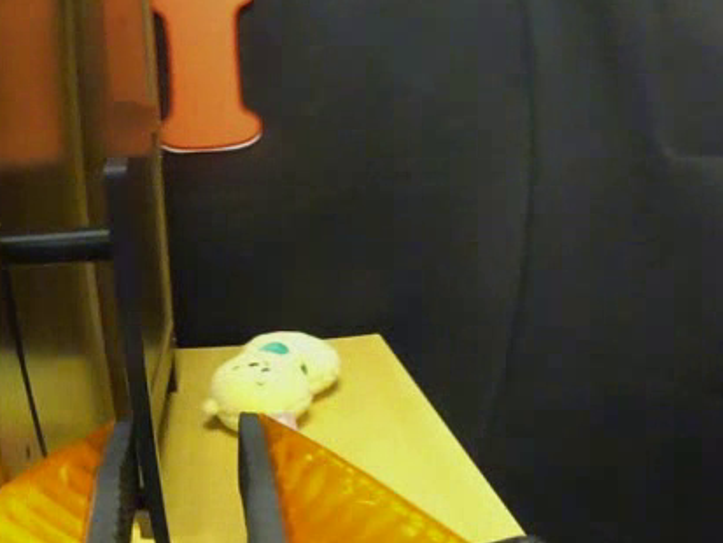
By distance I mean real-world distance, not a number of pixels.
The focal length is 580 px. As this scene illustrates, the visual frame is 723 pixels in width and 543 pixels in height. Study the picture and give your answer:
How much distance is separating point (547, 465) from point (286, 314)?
61.4cm

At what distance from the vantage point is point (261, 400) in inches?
26.09

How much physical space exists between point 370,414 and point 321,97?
55.5cm

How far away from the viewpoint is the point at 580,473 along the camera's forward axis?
0.924 m

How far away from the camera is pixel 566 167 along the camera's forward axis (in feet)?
2.958

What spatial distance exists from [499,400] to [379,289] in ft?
1.238

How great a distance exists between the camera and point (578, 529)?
0.914 m

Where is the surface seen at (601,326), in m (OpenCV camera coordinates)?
(0.411, 0.116, 0.886)

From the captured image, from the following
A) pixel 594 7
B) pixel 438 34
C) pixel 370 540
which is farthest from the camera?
pixel 438 34

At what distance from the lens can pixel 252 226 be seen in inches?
36.26

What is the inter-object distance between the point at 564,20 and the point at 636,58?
162mm

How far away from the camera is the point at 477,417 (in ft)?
3.631

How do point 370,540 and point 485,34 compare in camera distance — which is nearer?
point 370,540

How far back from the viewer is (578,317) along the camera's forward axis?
0.924m

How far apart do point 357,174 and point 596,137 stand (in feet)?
1.345

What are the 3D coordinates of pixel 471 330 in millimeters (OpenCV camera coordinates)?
(213, 127, 1050)

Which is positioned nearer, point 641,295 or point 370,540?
point 370,540

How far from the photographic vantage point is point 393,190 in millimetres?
947

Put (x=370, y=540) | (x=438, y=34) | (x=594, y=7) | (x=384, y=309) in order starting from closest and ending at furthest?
(x=370, y=540), (x=594, y=7), (x=438, y=34), (x=384, y=309)

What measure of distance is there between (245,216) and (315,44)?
0.343 meters

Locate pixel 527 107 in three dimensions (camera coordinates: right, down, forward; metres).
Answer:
(0.315, -0.309, 0.944)

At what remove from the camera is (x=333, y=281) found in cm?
98.3

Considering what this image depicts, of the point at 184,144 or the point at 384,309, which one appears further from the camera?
the point at 384,309
